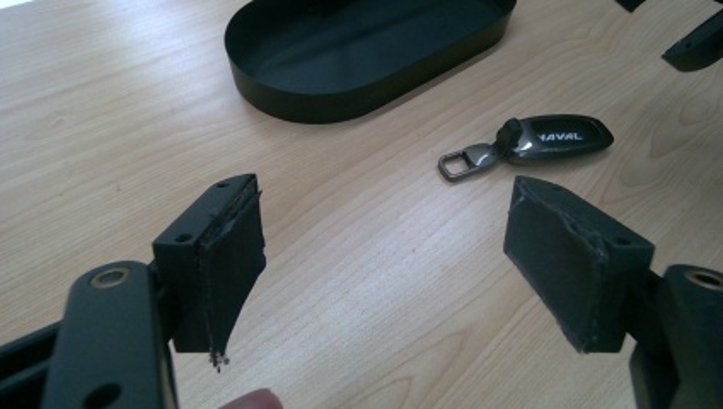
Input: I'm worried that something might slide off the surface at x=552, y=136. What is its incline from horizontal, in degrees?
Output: 8 deg
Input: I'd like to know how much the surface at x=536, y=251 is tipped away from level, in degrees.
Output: 89 deg
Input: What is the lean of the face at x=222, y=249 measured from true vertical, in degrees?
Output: 4 deg
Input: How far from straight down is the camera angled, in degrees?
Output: 34 deg
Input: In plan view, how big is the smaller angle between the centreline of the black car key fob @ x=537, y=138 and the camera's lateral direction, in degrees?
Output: 14 deg
